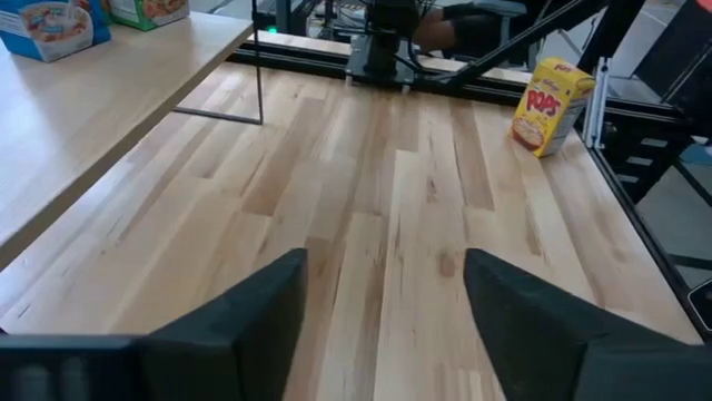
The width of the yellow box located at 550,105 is 8.3 cm.
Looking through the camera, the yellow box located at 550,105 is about 51.5 cm away.
